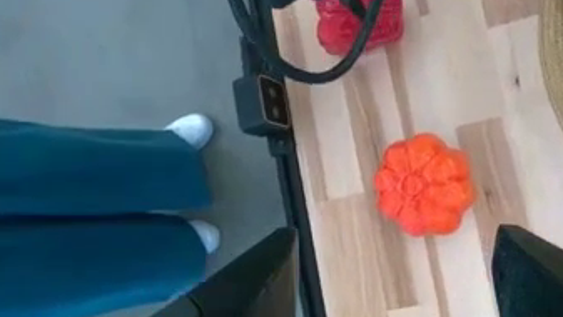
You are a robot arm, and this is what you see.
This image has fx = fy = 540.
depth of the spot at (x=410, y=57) Around 0.453 meters.
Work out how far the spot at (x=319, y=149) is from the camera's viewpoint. Around 0.482 meters.
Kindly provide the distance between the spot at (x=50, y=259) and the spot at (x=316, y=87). Around 0.803 meters.
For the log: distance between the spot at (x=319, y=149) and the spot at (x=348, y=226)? Around 0.072 meters.
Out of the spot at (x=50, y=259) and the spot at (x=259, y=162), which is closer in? The spot at (x=50, y=259).
